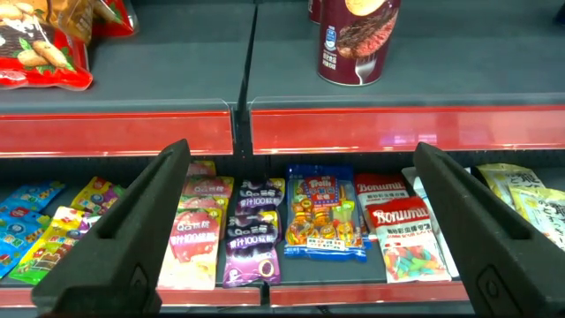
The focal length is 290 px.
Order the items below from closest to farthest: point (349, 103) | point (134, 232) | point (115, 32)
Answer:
point (134, 232) < point (349, 103) < point (115, 32)

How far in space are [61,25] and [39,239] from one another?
57.1cm

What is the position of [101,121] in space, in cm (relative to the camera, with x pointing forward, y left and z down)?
(26.8, 16.6, -3.9)

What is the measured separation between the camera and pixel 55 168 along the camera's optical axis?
2.571 ft

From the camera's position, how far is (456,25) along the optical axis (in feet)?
1.286

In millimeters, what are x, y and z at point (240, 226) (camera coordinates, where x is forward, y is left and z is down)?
(646, 89, 142)

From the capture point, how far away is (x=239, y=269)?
0.581m

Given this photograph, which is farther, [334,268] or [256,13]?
[334,268]

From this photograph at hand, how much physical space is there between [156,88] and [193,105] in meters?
0.060

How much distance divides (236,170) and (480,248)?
2.210 feet

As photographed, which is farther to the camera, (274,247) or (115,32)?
(274,247)

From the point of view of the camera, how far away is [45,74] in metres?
0.293

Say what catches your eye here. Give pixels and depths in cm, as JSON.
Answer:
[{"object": "red-and-white packet", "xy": [402, 238], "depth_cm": 59.3}, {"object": "blue packet", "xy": [326, 216], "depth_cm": 62.6}]

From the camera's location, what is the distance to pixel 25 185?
766mm

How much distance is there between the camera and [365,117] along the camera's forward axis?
251 mm

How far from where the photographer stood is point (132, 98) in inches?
11.00

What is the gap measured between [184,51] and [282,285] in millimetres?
449

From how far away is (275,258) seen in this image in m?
0.589
